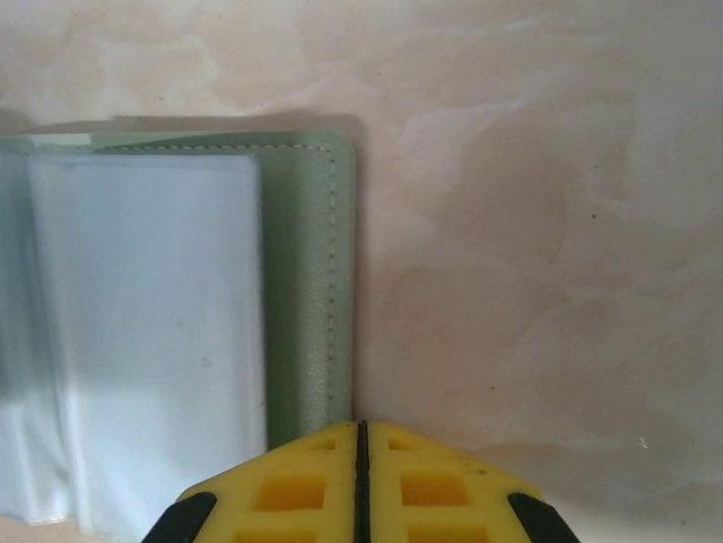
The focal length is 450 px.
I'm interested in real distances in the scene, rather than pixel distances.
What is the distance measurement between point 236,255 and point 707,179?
0.266 feet

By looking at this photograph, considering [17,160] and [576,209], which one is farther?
[17,160]

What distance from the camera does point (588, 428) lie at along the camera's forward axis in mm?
83

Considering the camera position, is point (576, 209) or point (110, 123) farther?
point (110, 123)

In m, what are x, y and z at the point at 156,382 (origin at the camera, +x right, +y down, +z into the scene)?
(-0.045, 0.024, 0.098)

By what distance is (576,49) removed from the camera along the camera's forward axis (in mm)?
71

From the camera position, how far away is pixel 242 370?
0.091 metres

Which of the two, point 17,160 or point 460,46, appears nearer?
point 460,46

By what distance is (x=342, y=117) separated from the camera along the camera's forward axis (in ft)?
0.275

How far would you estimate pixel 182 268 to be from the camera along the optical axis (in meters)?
0.090

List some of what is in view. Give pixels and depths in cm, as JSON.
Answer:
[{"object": "green cover", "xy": [311, 283], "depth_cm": 9.0}]

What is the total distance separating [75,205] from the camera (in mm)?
95

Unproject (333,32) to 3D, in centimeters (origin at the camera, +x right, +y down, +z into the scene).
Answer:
(-0.5, -4.5, 8.1)

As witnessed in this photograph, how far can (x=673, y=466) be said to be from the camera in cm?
8.0

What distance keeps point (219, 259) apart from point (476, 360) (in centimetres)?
5.4

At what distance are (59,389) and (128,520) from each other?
38 mm

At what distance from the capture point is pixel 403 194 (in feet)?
0.274
